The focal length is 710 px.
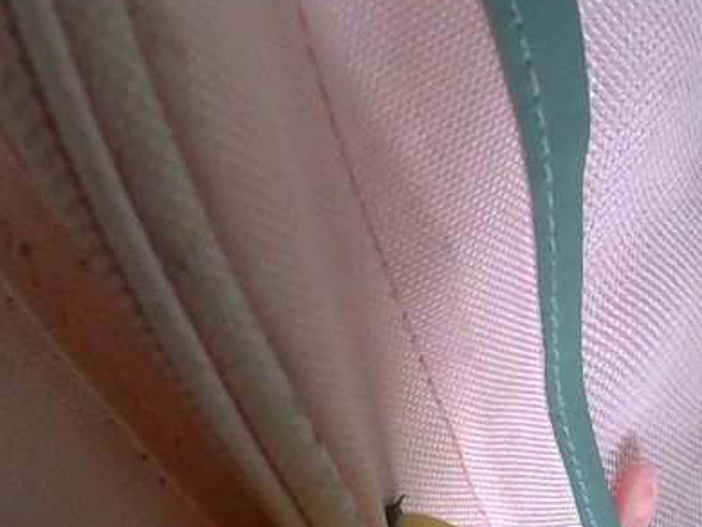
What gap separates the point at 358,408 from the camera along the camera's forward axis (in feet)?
0.25

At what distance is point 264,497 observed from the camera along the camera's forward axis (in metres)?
0.07

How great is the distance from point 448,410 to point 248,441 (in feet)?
0.14

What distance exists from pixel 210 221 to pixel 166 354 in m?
0.01

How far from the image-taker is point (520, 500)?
0.378ft

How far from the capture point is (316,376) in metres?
0.07

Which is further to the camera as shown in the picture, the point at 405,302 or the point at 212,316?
the point at 405,302

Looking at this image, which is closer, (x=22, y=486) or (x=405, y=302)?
(x=22, y=486)

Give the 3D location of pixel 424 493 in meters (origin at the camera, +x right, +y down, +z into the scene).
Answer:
(0.010, 0.031, 0.095)

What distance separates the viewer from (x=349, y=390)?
2.87 inches

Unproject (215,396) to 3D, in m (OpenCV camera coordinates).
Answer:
(-0.012, 0.012, 0.061)

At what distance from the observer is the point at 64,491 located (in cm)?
6.4

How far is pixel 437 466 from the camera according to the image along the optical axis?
0.10 meters

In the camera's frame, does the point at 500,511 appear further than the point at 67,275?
Yes

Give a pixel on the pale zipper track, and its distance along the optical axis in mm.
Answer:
(174, 277), 58 mm

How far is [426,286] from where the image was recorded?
9.3 centimetres

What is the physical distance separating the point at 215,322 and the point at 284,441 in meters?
0.01
